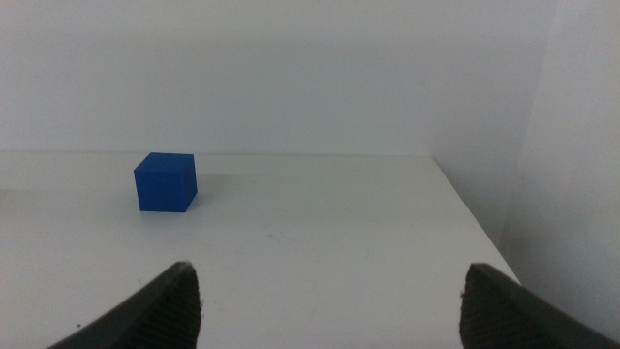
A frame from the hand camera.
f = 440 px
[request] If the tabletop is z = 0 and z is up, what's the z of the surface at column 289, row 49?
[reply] 15.4 cm.
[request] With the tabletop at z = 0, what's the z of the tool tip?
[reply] 17.0 cm.
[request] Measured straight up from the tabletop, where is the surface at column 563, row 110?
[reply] 9.5 cm.
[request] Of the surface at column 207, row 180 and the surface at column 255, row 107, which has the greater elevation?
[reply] The surface at column 255, row 107.
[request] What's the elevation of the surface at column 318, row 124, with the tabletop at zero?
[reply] 4.7 cm.
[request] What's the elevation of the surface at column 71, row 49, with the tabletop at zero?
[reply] 14.8 cm.
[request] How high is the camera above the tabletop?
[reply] 24.9 cm.
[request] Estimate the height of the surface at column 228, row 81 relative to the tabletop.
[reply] 10.9 cm.
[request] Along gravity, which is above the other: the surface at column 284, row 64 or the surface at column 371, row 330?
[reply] The surface at column 284, row 64.
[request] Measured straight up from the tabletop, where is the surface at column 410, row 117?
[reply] 6.0 cm.
